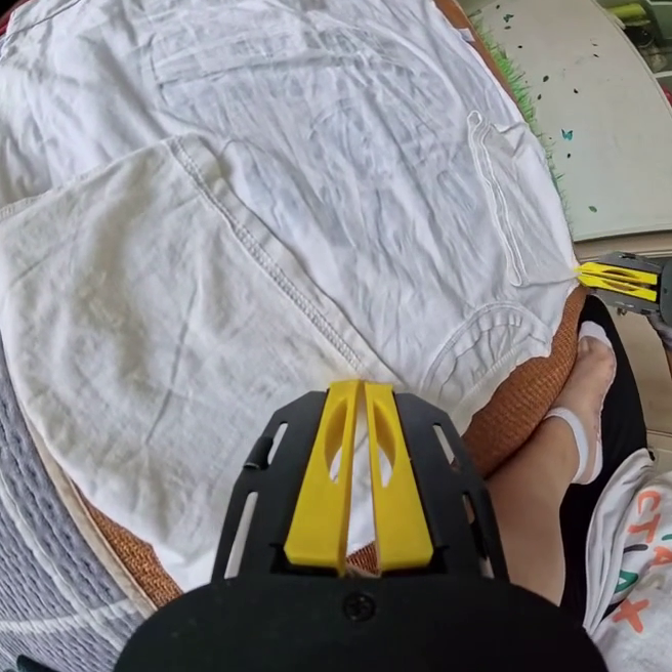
- What's the 3D distance the point at <518, 297> to the point at <219, 300>?
- 15.8 inches
- Checking: how far is the point at <456, 222> from my camera right now?
- 13.4 inches
- How much distance separates the camera from the point at <447, 199>?
- 13.4 inches
- Guess how far the point at <592, 430> is from the lens.
- 14.8 inches
- How much further from the lens than the point at <219, 300> is the point at <413, 351>?
- 3.1 inches
- From the camera, how far is the point at <518, 297>?
- 15.0 inches
